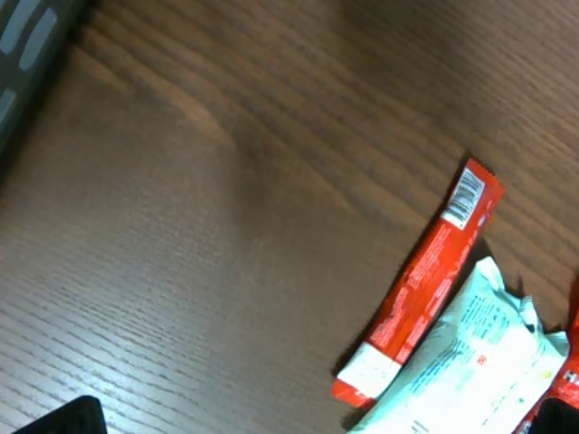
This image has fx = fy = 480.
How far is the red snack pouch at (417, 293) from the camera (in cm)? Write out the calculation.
True size ≈ 15.4 cm
Edge pixels: (352, 403), (490, 173)
Apparent size = √((490 − 352)² + (403 − 173)²) = 268 px
Depth = focal length × true size / apparent size = 480 × 15.4 / 268 = 27.6 cm
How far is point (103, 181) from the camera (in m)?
0.24
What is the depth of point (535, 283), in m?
0.29
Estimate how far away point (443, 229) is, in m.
0.27
